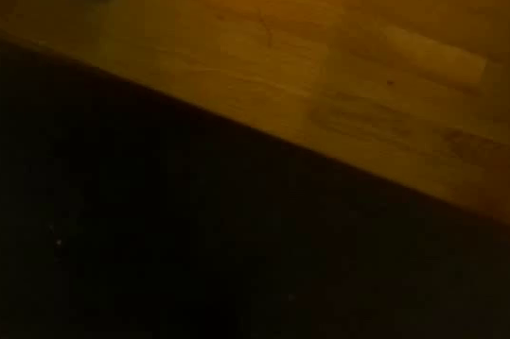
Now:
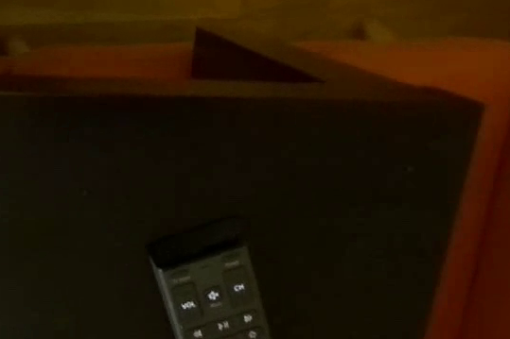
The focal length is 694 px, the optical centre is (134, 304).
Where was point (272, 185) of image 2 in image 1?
[353, 334]
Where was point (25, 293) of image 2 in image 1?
out of view
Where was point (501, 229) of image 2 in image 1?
out of view
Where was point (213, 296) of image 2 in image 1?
out of view
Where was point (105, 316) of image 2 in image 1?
out of view
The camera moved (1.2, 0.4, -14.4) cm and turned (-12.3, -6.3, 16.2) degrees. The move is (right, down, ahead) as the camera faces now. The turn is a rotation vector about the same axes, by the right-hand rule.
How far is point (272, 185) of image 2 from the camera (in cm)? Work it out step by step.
Same point in image 1: (353, 334)
Lens distortion: small
Without the rotation = (353, 334) rotated by (12.3, 6.3, -16.2) degrees = (424, 105)
Shift in x = 424 - 272 = 152 px
Pixels from centre = 424 - 134 = 290 px
Depth = (focal length × move right - pixels from centre × move ahead) / shift = (694 × 1.2 - 290 × (-14.4)) / 152 = (832.8 - (-4176)) / 152 = 5008.8 / 152 = 33.0 cm
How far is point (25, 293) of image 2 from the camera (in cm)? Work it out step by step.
Same point in image 1: out of view, so can't triangulate
Estimated depth ≈ 34.1 cm
